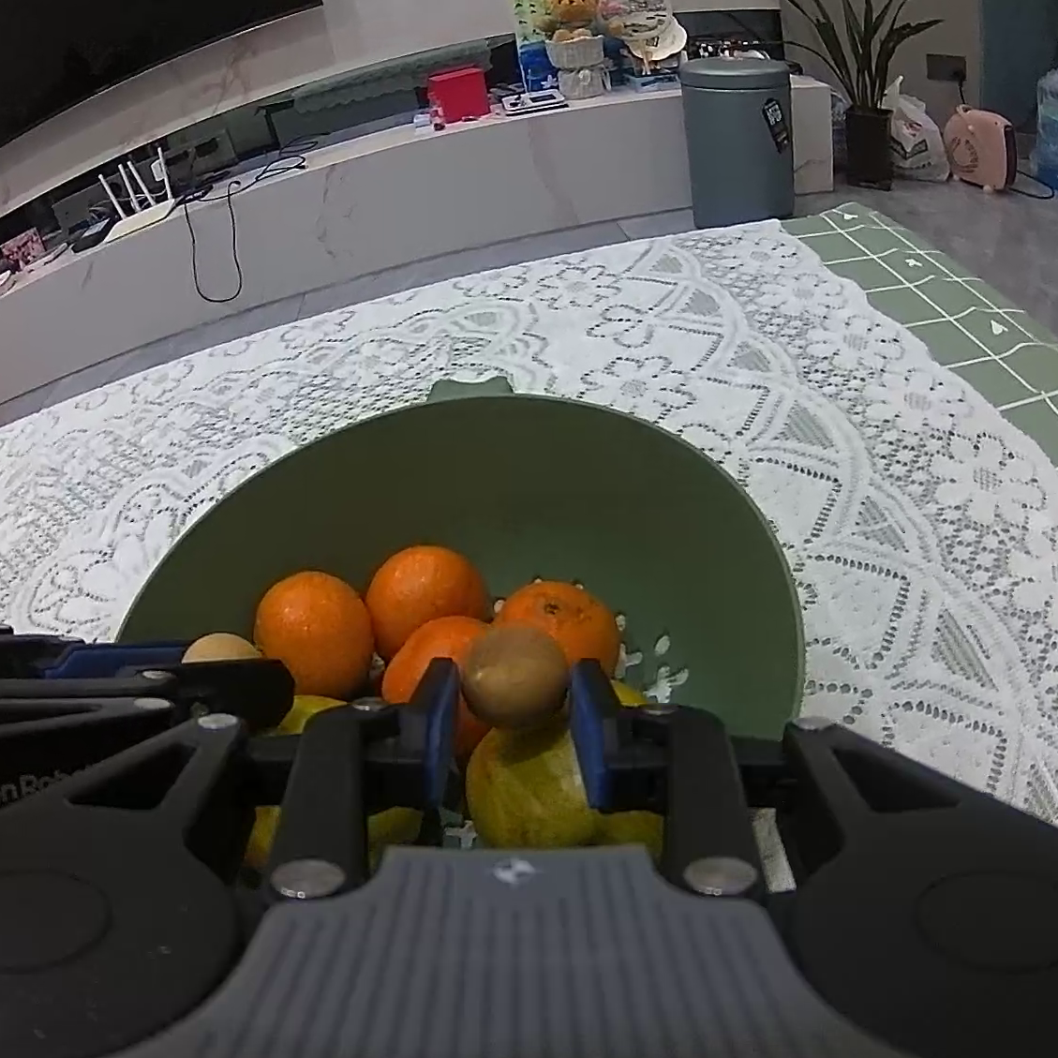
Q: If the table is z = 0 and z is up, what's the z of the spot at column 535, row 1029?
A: roughly 6.5 inches
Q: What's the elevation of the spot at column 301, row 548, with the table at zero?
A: roughly 2.1 inches
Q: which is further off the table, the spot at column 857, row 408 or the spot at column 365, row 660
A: the spot at column 365, row 660
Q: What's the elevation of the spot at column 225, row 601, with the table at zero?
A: roughly 2.3 inches
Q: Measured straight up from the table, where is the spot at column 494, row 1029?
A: roughly 6.5 inches
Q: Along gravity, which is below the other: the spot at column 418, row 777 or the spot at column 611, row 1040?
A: the spot at column 418, row 777
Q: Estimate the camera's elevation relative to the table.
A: roughly 8.5 inches
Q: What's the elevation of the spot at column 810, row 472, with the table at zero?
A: roughly 0.0 inches
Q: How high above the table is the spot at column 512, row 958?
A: roughly 6.3 inches
